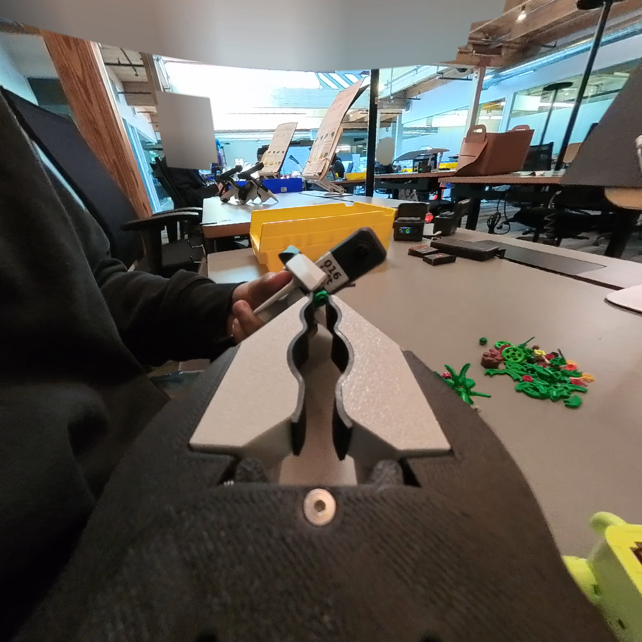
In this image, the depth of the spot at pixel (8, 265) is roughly 6.9 inches.
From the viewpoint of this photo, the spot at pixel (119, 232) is 39.1 inches away.
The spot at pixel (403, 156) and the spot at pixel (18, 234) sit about 132.7 inches from each other.
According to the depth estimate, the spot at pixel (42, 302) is 7.6 inches from the camera.
